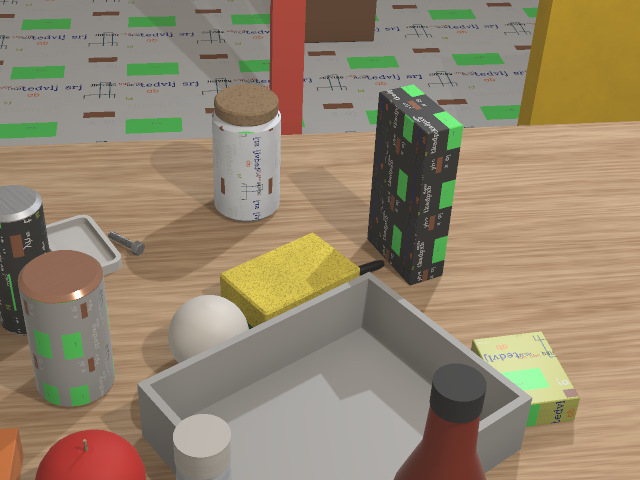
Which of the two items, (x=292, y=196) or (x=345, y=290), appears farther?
(x=292, y=196)

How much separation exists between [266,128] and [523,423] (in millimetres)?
391

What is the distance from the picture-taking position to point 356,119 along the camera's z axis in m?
2.86

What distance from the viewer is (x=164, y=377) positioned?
795mm

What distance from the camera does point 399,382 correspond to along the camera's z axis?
881 mm

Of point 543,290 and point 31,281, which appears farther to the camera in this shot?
point 543,290

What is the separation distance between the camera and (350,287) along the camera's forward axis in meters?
0.90

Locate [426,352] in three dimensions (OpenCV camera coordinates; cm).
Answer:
(9.2, 9.8, 87.4)

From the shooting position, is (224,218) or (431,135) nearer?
(431,135)

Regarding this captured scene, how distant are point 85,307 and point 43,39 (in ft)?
8.51

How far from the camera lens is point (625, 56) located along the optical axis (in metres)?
2.04

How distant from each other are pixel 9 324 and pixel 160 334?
5.30 inches

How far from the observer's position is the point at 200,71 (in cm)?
305.7

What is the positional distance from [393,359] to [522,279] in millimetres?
185

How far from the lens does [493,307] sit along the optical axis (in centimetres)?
97.2

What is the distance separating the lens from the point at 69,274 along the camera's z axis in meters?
0.80

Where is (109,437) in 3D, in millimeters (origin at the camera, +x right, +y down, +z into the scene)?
(-153, 143, 731)
